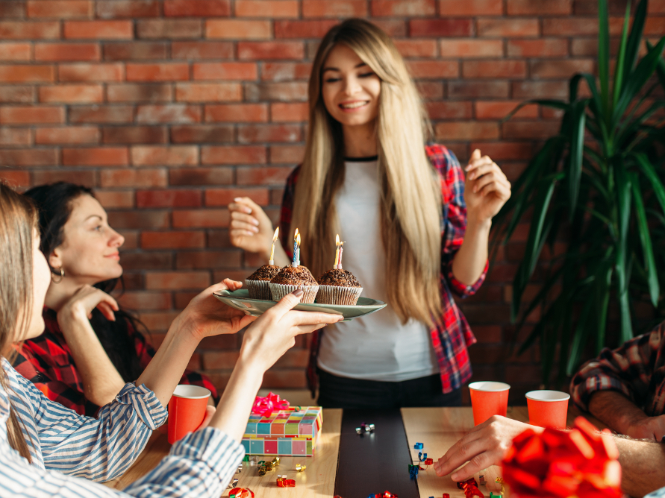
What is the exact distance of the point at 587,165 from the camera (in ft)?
7.12

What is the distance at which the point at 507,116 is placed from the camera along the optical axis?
217 centimetres

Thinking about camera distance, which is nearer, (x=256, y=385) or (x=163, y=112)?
(x=256, y=385)

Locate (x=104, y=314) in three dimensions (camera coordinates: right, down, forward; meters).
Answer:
(-0.70, 0.20, 1.71)

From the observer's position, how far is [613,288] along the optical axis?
2068 millimetres

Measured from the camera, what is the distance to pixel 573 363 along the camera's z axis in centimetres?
204

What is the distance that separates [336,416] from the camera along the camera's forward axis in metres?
1.42

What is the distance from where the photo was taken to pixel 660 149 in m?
2.34

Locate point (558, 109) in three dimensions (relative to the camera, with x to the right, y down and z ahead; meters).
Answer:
(0.95, -0.59, 2.37)

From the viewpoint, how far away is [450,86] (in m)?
2.38

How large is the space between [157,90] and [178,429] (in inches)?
66.8

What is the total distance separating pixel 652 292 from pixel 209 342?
173 centimetres

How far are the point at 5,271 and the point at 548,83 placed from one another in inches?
88.6

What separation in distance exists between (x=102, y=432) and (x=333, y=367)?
849mm

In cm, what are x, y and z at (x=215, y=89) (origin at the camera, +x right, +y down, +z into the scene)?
(-51, -69, 240)

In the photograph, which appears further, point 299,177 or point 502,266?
point 502,266

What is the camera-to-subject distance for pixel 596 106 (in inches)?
82.1

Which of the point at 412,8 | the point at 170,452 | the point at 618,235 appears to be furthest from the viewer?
the point at 412,8

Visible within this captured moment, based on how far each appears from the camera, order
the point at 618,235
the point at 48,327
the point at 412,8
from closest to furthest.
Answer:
the point at 48,327 → the point at 618,235 → the point at 412,8

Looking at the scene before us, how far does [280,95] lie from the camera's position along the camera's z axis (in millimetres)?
2399

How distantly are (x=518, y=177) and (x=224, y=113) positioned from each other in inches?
50.9

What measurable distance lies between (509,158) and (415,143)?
801mm
